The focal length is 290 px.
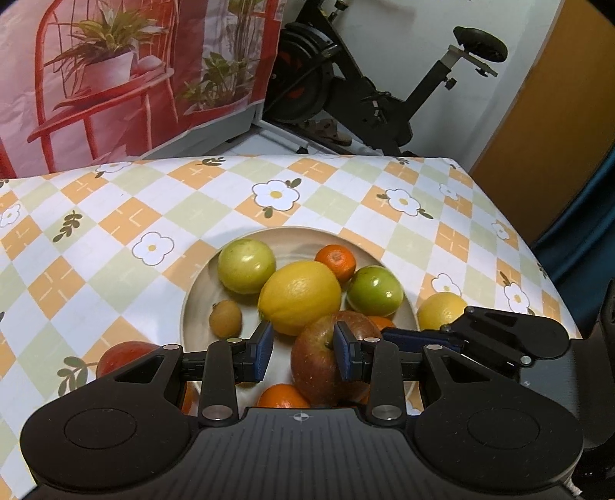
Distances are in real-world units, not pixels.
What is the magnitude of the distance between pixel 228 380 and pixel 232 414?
0.052 feet

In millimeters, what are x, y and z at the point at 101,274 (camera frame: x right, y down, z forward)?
(-193, 13, 229)

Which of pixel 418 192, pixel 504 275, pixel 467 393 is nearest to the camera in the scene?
pixel 467 393

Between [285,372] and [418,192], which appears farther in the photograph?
[418,192]

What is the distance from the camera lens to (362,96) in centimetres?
96.1

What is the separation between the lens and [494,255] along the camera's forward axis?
0.37 m

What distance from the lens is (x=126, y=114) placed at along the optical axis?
61.1 cm

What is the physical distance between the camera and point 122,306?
0.22 meters

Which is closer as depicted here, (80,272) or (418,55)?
(80,272)

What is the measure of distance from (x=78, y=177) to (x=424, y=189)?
0.53 meters

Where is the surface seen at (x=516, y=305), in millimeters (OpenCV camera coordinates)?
(302, 63, 318)

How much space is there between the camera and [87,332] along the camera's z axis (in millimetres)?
194

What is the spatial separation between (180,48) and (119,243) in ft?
2.35

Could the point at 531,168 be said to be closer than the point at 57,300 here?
No

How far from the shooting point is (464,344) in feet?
0.54

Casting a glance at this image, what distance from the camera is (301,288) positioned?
0.663 feet

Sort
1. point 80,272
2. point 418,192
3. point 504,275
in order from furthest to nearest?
point 418,192 > point 504,275 > point 80,272

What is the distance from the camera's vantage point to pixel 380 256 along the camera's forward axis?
317 mm

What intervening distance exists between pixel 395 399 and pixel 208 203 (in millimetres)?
296

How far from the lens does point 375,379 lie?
0.08m

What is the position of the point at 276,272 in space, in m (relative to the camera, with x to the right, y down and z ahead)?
(-0.019, 0.009, 0.214)

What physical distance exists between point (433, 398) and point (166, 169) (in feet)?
1.24

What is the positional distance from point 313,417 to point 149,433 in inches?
1.53
